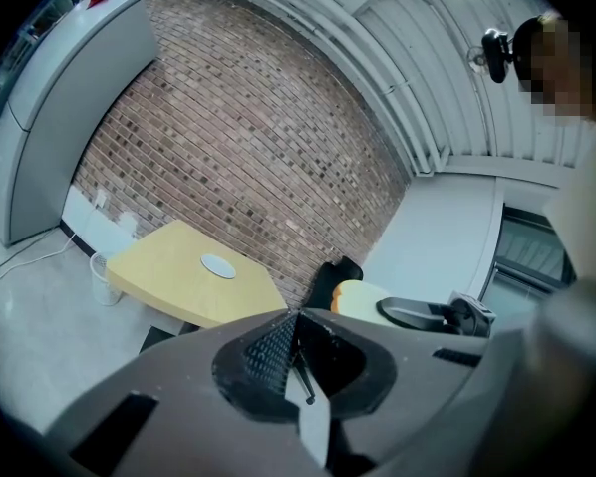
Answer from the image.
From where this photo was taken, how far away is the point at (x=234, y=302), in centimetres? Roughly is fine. 45 cm
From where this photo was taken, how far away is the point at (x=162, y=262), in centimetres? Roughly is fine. 36 cm
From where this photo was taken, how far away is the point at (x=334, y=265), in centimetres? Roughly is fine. 138 cm
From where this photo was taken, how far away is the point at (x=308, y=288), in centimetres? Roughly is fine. 148 cm
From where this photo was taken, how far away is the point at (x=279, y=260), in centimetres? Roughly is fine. 126 cm
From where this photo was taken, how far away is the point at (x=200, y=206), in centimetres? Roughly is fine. 92 cm
